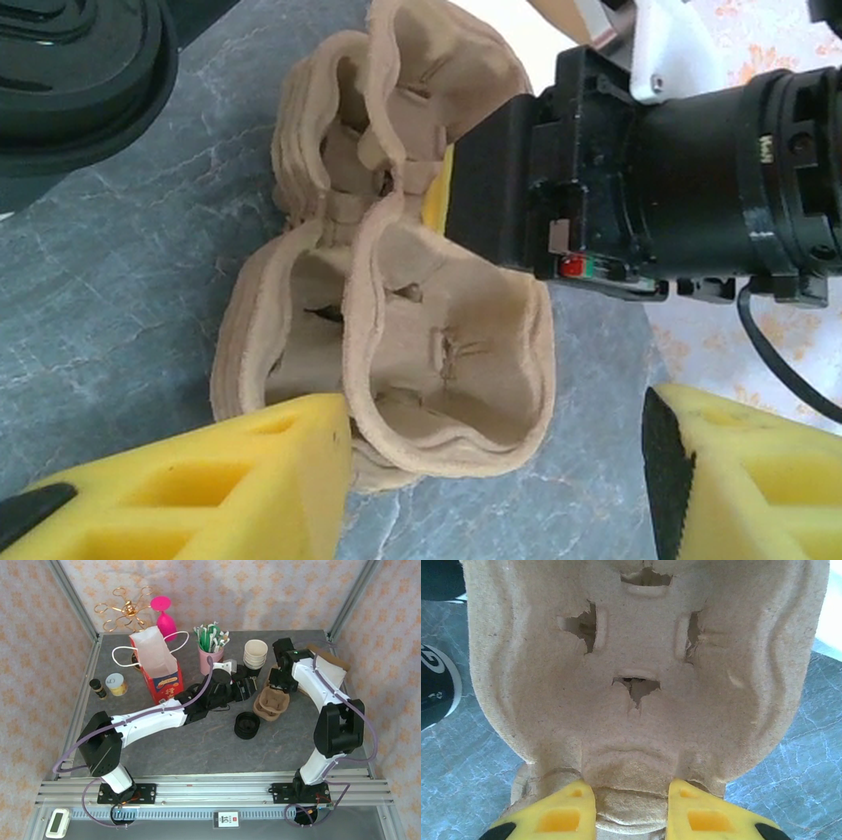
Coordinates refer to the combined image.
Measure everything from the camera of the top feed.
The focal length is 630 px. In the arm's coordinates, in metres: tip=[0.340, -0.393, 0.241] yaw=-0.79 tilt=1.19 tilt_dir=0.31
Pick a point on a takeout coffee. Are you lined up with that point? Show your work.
Takeout coffee: pixel (59, 13)
Where the gripper would land if it went straight down: (48, 497)
Gap right in the picture ≈ -0.065 m
Gap up in the picture ≈ 0.108 m
Picture right, in the arm's axes = (cos(yaw), sin(yaw)) = (cos(-0.79), sin(-0.79)) = (0.704, -0.710)
Picture up, in the arm's axes = (-sin(yaw), cos(yaw)) = (0.710, 0.704)
Move = gap right · picture right + gap up · picture up = -0.065 · (0.704, -0.710) + 0.108 · (0.710, 0.704) = (0.031, 0.122) m
Goal = tip + move = (0.340, -0.393) + (0.031, 0.122) = (0.371, -0.271) m
Length of the move = √(0.031² + 0.122²) = 0.126 m
Lined up (within 0.02 m)? 0.126 ≥ 0.02, so no
